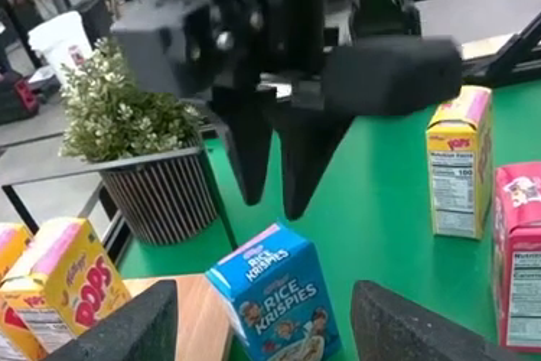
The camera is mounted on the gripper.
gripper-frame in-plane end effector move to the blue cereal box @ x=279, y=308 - Right: 3.0 cm, down: 12.2 cm.
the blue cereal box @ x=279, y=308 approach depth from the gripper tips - 20.0 cm.
